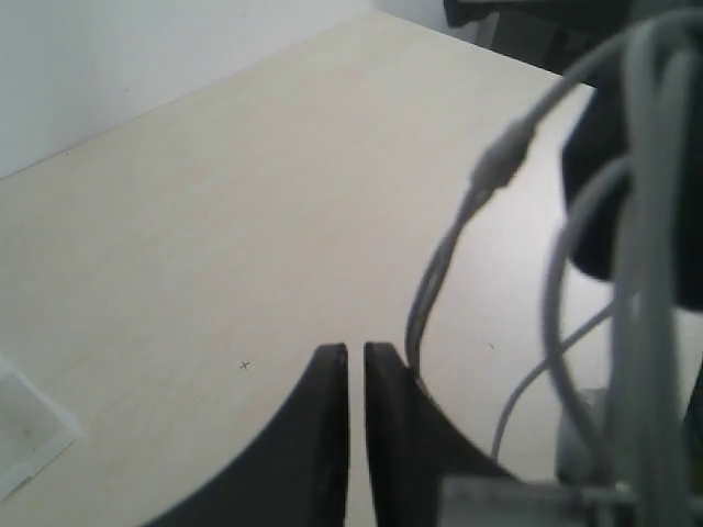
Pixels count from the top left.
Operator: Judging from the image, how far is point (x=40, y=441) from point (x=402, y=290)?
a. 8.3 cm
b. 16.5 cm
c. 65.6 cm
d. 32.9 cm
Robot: d
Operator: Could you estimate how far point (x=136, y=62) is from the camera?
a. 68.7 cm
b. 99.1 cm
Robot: a
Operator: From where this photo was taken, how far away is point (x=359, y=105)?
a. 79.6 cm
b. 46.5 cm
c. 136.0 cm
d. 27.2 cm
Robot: a
